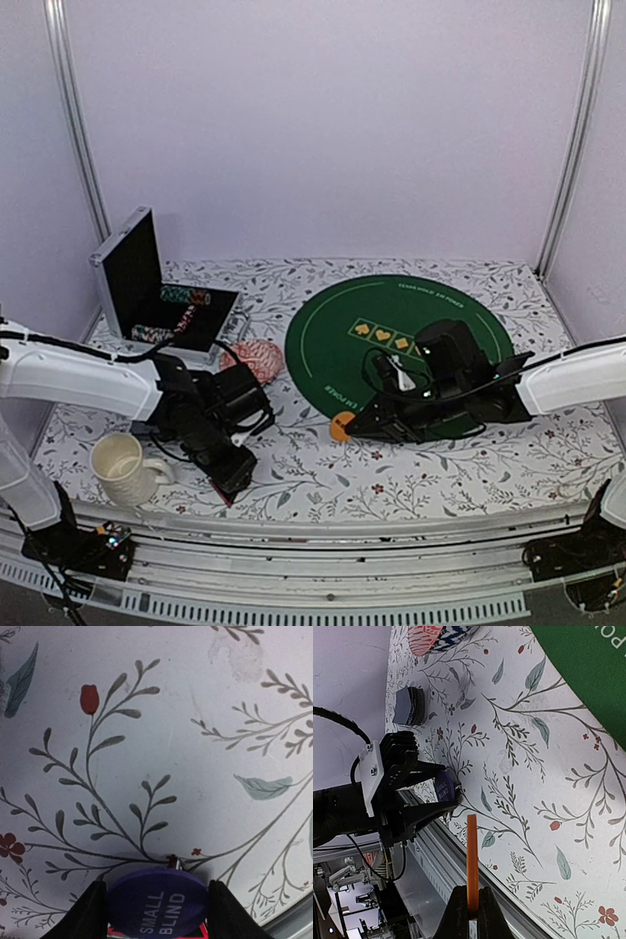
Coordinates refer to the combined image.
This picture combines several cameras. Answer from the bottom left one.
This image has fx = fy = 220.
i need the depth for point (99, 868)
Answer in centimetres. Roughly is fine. about 10 cm
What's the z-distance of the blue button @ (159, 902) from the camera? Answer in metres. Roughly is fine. about 0.08 m
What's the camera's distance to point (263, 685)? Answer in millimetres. about 74 mm
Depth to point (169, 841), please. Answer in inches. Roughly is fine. about 4 in
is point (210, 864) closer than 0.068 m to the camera no
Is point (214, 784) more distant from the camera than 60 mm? yes
